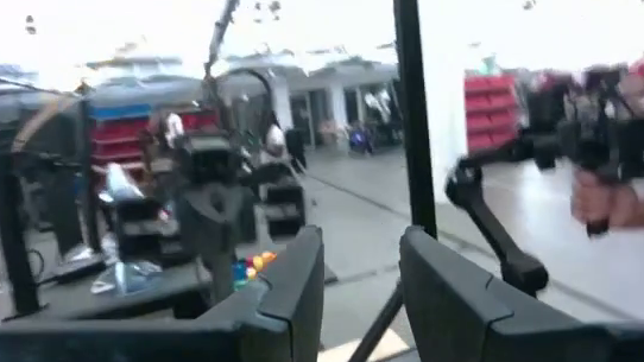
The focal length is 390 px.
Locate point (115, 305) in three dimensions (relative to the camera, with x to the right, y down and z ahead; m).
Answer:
(-0.472, 0.286, 0.887)

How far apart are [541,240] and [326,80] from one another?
3184 millimetres

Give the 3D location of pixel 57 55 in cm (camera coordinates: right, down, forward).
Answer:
(-256.9, -122.5, 372.5)

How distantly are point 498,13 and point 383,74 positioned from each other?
1555 mm

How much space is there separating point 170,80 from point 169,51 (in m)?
0.28

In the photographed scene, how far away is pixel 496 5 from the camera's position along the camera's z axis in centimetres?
443.7

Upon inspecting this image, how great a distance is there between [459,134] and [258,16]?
2.73 m

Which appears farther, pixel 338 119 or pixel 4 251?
pixel 338 119

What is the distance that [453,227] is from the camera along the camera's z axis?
12.990ft

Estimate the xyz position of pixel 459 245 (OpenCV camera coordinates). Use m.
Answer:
(1.261, 0.588, 3.516)

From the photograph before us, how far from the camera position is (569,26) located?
4.30 metres

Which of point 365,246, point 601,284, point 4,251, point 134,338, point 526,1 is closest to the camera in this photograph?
point 134,338

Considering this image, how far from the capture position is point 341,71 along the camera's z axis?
202.14 inches

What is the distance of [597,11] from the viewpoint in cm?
416.6

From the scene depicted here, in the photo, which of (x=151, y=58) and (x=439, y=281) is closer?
(x=439, y=281)

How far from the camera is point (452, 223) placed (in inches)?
160.31

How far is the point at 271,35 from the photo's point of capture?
4575 millimetres

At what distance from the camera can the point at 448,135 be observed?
4.44 meters

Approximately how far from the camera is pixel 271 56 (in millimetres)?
4687

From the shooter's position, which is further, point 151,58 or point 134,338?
point 151,58

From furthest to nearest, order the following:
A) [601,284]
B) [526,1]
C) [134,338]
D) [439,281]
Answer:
[526,1] > [601,284] > [439,281] > [134,338]

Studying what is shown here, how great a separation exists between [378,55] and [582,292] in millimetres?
3549

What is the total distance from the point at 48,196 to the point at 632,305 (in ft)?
10.29
